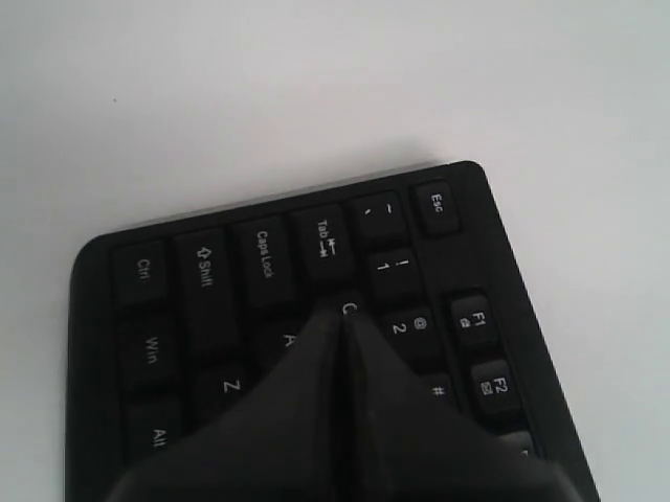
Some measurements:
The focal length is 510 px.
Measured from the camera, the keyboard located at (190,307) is 153 millimeters away.
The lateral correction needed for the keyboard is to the left.
